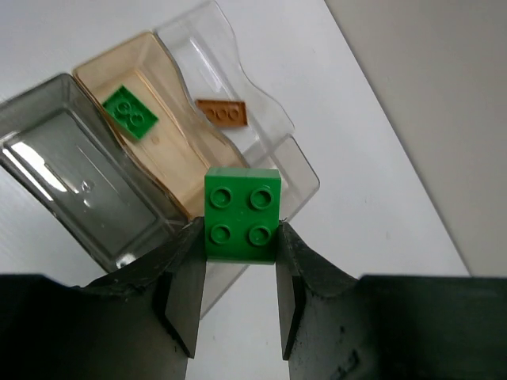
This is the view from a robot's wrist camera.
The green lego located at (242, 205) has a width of 0.032 meters.
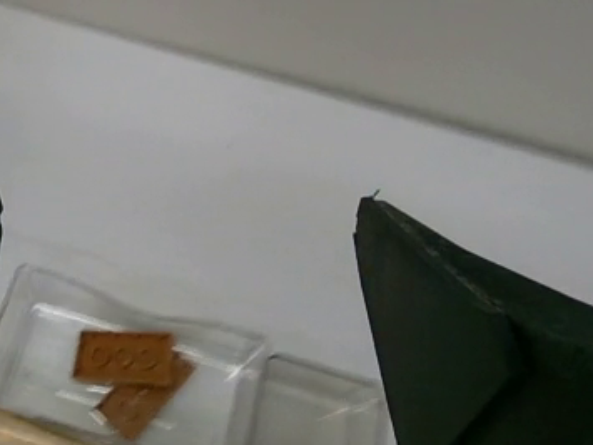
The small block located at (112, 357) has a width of 0.031 meters.
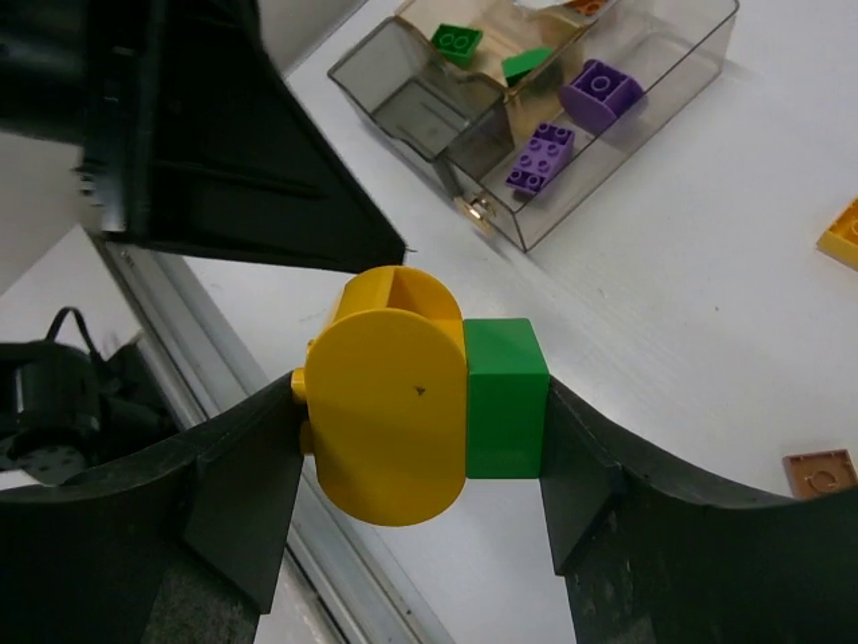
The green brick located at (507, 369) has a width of 0.018 meters.
